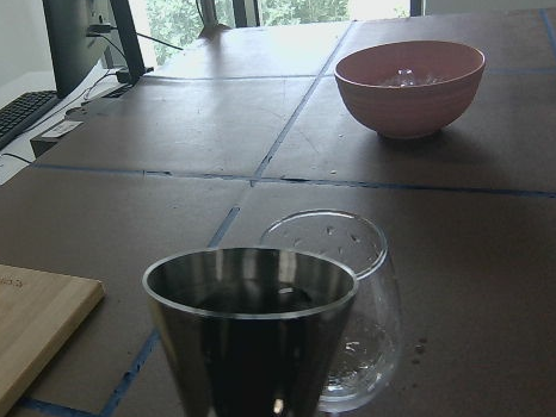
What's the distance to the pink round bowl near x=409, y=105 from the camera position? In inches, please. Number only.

27.7

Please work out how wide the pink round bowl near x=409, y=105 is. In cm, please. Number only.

16.9

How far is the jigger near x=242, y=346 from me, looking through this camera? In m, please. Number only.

0.150

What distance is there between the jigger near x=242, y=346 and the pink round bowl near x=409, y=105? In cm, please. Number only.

62.5

